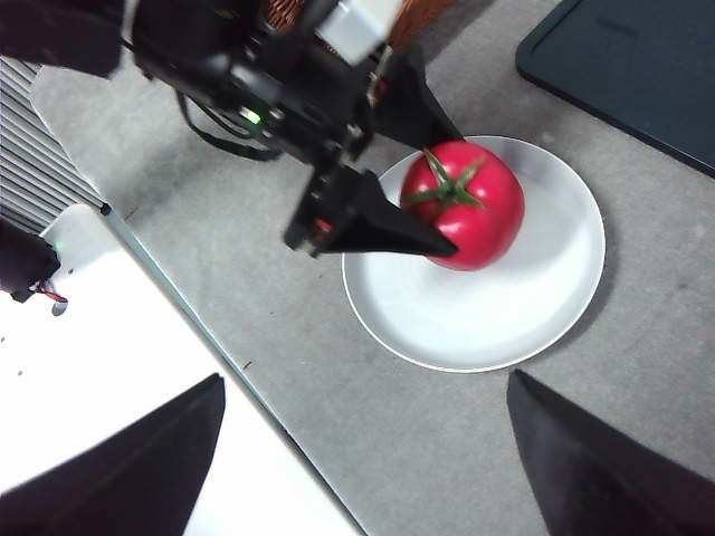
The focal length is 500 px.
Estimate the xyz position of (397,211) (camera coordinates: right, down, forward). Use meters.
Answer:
(0.017, -0.031, 0.281)

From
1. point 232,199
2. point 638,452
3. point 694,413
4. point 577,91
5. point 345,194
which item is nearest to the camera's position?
point 638,452

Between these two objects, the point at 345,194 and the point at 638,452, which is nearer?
the point at 638,452

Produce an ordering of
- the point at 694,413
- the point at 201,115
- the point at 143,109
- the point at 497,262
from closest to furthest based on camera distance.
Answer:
the point at 694,413, the point at 497,262, the point at 201,115, the point at 143,109

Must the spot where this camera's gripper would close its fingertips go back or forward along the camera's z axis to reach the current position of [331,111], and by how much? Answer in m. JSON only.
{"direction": "forward", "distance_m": 0.116}

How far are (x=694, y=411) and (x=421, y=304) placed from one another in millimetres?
178

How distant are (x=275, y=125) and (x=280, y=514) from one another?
26.2 centimetres

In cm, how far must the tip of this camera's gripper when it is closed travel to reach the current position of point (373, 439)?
24.2

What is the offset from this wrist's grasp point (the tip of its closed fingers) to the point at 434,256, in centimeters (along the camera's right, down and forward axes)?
(4.0, -3.6, 18.5)

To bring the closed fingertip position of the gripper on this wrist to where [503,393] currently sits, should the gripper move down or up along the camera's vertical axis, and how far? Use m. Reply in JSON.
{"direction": "down", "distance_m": 0.054}

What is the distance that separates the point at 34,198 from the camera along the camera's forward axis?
1.265 m

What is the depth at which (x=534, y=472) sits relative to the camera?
107 millimetres

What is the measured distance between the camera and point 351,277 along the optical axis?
38.6 cm

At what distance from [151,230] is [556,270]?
0.376 meters

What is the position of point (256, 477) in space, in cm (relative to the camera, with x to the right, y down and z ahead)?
(-8.0, 15.3, 36.6)

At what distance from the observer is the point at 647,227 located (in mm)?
343

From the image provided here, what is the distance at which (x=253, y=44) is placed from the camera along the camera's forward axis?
0.236 meters

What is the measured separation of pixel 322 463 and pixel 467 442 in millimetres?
103

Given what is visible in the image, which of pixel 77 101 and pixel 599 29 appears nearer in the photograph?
pixel 599 29

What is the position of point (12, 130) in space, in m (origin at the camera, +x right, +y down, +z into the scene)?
(-0.815, -0.315, 1.162)

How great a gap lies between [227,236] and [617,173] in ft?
1.070

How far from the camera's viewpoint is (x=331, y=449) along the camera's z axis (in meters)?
0.355

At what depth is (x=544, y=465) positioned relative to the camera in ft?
0.335

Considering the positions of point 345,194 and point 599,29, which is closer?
point 345,194

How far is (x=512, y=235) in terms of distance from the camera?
32.2 cm

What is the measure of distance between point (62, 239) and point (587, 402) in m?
0.518

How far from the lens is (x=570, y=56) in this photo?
410 mm
